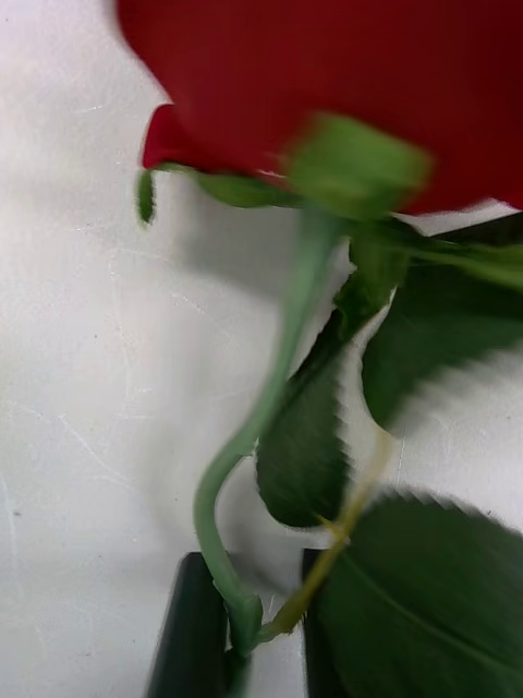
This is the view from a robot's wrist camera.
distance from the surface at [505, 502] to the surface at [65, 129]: 134 millimetres
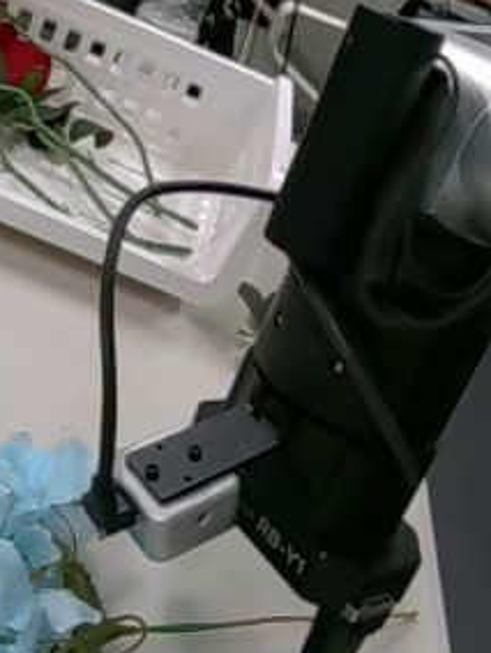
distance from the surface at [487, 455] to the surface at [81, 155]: 1626 millimetres
